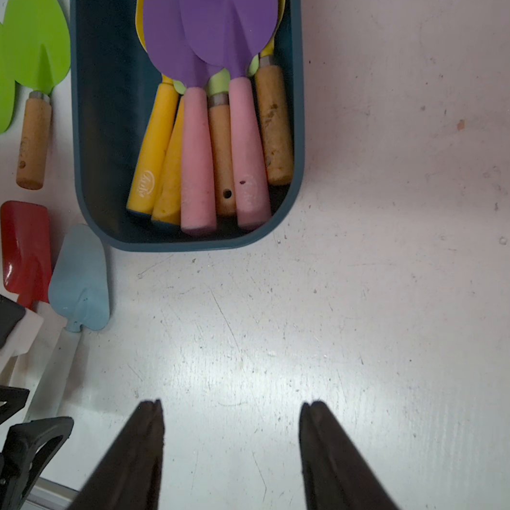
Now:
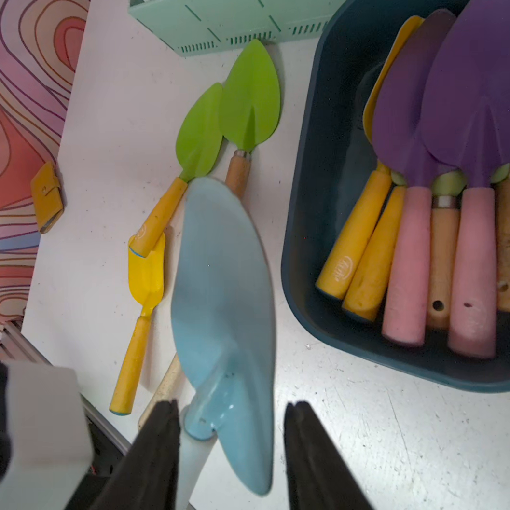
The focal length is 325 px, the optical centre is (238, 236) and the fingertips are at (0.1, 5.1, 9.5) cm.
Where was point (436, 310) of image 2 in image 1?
[226, 198]
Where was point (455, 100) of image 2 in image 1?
[204, 0]
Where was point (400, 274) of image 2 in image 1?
[186, 169]
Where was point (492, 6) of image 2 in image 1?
out of view
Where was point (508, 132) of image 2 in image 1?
[249, 27]
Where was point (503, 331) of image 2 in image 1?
[274, 198]
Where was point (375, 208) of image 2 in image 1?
[166, 120]
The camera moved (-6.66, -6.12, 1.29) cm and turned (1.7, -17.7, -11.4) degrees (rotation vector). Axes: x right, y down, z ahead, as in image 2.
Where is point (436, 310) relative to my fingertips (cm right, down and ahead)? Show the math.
Same point in image 1: (226, 198)
Lens distortion: small
Corrected for the turn = (226, 198) rotated by (-1.7, 17.7, 11.4) degrees = (335, 215)
Parallax in x = 335 - 436 = -101 px
Pixels from centre = 335 - 238 = 97 px
Depth = (focal length * move right - pixels from centre * move ahead) / parallax = (325 * (-6.66) - 97 * 1.29) / (-101) = (-2164.5 - 125.13) / (-101) = -2289.63 / (-101) = 22.7 cm
Right of the camera ~ 13.9 cm
Down from the camera ~ 4.8 cm
From the fingertips = (right, down, depth) - fingertips = (13.9, 4.8, 22.7) - (0.1, 5.1, 9.5) = (13.8, -0.3, 13.2) cm
Between the fingers? no
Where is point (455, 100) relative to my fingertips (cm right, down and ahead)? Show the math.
Same point in image 1: (204, 0)
Lens distortion: small
Corrected for the turn = (204, 0) rotated by (-1.7, 17.7, 11.4) degrees = (352, 14)
Parallax in x = 352 - 455 = -103 px
Pixels from centre = 352 - 238 = 114 px
Depth = (focal length * move right - pixels from centre * move ahead) / parallax = (325 * (-6.66) - 114 * 1.29) / (-103) = (-2164.5 - 147.06) / (-103) = -2311.56 / (-103) = 22.4 cm
Right of the camera ~ 15.0 cm
Down from the camera ~ -8.8 cm
From the fingertips = (right, down, depth) - fingertips = (15.0, -8.8, 22.4) - (0.1, 5.1, 9.5) = (14.9, -13.9, 12.9) cm
Between the fingers? no
